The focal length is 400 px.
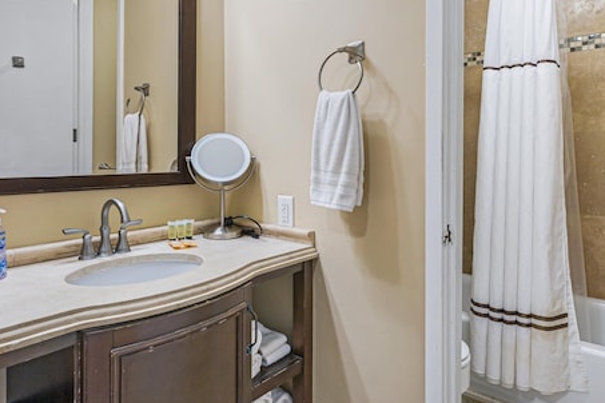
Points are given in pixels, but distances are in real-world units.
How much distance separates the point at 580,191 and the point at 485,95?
88 cm

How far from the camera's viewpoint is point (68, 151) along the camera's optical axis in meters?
1.29

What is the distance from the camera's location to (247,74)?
63.4 inches

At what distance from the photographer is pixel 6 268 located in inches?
42.0

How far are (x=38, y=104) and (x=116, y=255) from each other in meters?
0.53

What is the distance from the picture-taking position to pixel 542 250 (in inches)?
71.0

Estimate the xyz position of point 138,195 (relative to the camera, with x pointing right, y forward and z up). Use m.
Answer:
(-0.61, 1.48, 0.03)

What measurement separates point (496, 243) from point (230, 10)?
5.35 feet

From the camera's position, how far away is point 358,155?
1240 mm

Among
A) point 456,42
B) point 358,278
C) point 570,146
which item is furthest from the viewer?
point 570,146

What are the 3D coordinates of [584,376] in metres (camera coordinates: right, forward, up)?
(1.23, 1.81, -0.76)

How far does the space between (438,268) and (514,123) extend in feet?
3.54

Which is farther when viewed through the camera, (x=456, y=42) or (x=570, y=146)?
(x=570, y=146)

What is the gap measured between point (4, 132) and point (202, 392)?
923mm

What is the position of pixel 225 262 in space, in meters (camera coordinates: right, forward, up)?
(-0.23, 1.20, -0.18)

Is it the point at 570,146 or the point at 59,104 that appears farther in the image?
the point at 570,146

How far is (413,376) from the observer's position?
4.20ft

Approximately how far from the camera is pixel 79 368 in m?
0.85

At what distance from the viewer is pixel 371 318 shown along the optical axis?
4.44 ft

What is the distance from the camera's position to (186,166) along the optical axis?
1.61 m

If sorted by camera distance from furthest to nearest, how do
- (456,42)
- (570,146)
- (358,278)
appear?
(570,146), (358,278), (456,42)

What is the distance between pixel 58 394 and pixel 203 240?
672 mm

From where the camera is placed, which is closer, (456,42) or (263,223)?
(456,42)
